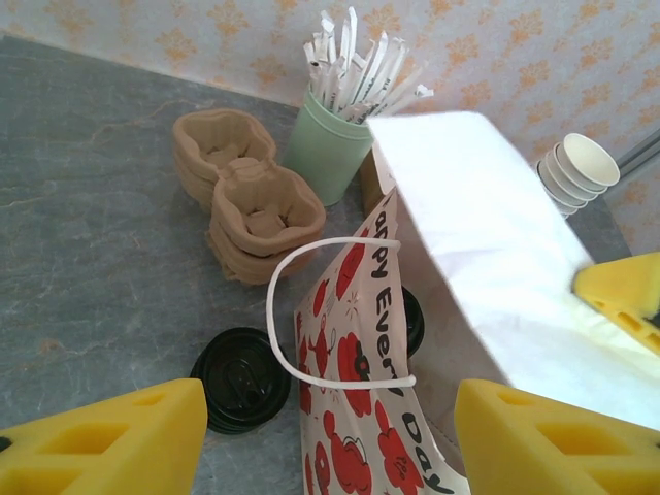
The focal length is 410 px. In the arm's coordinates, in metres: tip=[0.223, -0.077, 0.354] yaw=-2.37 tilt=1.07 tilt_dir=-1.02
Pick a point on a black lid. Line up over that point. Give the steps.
Black lid: at (245, 382)
Spot straight below the gripper: (196, 479)
Gap right in the picture ≈ 0.029 m
Gap up in the picture ≈ 0.081 m
Picture right, in the arm's axes = (cos(yaw), sin(yaw)) = (cos(-2.37), sin(-2.37)) = (-0.717, -0.697)
Picture up, in the arm's axes = (-sin(yaw), cos(yaw)) = (0.697, -0.717)
Move = gap right * picture right + gap up * picture up = 0.029 * (-0.717, -0.697) + 0.081 * (0.697, -0.717) = (0.036, -0.078) m
Goal = tip + move = (0.223, -0.077) + (0.036, -0.078) = (0.259, -0.155) m
Distance to move = sqrt(0.036^2 + (-0.078)^2) = 0.086 m
Already lined up (within 0.02 m)? 0.086 >= 0.02, so no
